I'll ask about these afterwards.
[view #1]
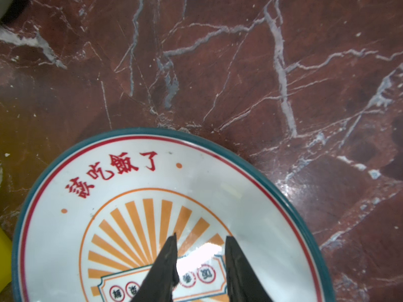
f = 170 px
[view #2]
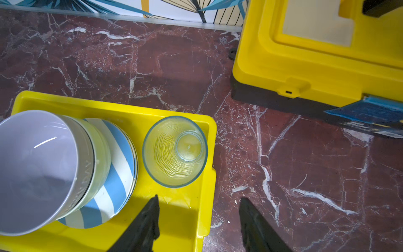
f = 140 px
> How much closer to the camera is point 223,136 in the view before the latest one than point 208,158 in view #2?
94 millimeters
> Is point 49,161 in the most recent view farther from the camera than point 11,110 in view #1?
yes
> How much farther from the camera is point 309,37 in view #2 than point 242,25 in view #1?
31 millimeters
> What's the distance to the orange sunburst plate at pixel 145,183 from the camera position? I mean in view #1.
111 millimeters
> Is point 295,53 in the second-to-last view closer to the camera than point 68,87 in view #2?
yes
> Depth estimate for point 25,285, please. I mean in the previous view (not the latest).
119 millimeters
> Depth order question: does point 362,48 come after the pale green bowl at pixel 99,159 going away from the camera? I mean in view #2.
no
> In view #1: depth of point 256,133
122 millimeters
